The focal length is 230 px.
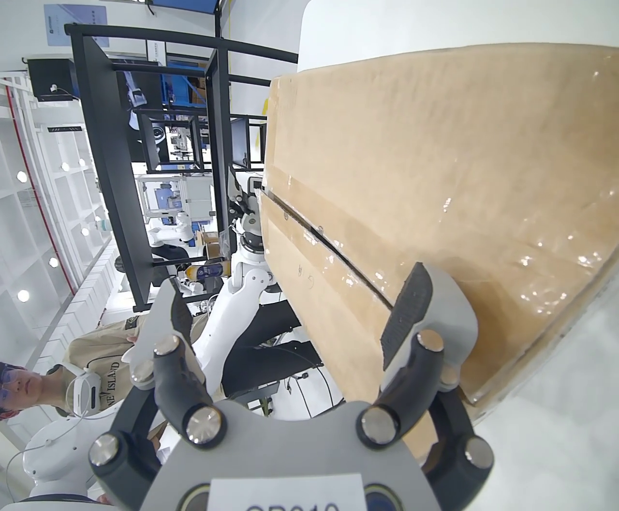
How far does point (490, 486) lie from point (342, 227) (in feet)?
1.129

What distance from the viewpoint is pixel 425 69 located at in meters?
0.095

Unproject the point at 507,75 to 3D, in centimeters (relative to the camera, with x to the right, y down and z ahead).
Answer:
(6.8, -5.9, 6.8)

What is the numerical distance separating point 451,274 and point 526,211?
0.116ft

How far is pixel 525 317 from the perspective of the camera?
0.074m

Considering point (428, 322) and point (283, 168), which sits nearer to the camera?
point (428, 322)

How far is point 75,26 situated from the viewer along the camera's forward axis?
0.419 meters

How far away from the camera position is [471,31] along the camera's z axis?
19.9 centimetres

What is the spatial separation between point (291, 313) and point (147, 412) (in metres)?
1.012

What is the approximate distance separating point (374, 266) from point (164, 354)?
0.368 feet

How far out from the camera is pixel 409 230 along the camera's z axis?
0.112 metres

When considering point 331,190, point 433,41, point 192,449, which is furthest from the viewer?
point 433,41

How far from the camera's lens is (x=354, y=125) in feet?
0.451

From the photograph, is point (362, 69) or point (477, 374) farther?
point (362, 69)

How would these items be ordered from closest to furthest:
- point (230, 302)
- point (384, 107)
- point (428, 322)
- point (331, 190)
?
point (428, 322)
point (384, 107)
point (331, 190)
point (230, 302)

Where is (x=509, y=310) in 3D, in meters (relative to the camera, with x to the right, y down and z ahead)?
(0.074, 0.020, 0.078)

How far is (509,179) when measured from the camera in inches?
2.90

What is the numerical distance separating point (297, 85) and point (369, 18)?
0.265m

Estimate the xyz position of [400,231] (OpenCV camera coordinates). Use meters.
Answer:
(0.050, -0.011, 0.117)

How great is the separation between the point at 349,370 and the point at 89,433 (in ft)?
1.827

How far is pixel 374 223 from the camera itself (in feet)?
0.440

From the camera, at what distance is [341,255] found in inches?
6.74

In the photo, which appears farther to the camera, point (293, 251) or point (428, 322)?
point (293, 251)
